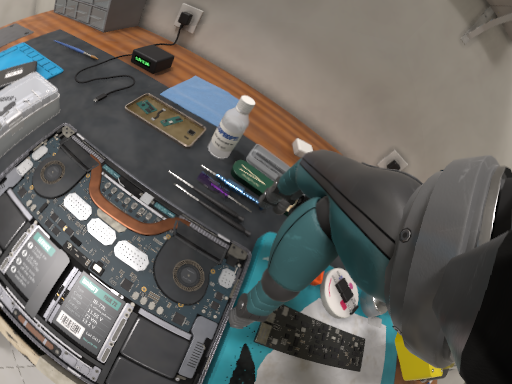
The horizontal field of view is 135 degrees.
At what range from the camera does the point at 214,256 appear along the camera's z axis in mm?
257

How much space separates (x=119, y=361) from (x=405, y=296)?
23.7 cm

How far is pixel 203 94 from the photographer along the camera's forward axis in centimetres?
46.6

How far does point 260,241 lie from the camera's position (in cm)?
30.3

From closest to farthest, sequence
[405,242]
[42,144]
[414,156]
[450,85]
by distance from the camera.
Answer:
1. [405,242]
2. [42,144]
3. [450,85]
4. [414,156]

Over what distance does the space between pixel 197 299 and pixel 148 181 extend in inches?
6.76

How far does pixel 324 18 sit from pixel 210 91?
366mm

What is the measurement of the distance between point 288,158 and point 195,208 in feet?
0.884

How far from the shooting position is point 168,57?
1.392 feet

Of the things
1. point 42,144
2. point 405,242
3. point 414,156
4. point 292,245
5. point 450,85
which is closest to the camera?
point 405,242

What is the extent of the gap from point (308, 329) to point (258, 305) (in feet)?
0.653

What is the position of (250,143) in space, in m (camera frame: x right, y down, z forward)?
(-0.011, -0.101, 0.444)

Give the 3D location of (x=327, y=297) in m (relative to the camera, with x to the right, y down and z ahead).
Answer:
(0.105, 0.155, 0.282)

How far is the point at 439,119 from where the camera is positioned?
1.568 feet

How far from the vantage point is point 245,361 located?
19.1cm

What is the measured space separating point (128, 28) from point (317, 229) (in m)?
0.844

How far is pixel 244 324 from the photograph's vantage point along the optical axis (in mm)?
130

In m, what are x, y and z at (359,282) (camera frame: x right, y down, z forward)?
(0.036, 0.031, 0.064)

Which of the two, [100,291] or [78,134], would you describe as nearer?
[100,291]

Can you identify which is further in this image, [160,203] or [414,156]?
[414,156]

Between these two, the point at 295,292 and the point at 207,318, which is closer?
the point at 295,292

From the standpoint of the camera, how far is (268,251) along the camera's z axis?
0.964 ft

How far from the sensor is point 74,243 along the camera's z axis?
0.174 metres
